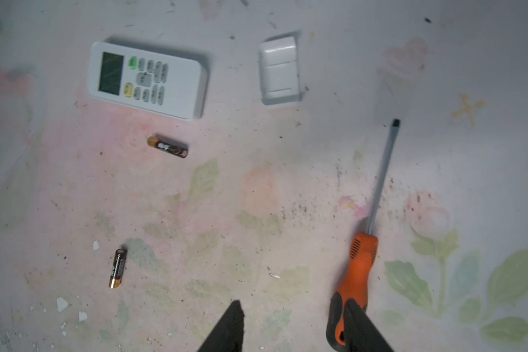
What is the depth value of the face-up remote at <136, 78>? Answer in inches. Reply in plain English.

From the lens, the face-up remote at <136, 78> is about 8 in away.

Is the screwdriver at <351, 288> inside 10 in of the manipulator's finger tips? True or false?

true

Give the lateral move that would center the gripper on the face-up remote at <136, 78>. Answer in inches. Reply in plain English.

The sideways correction needed to align the end effector with the face-up remote at <136, 78> is 6 in left.

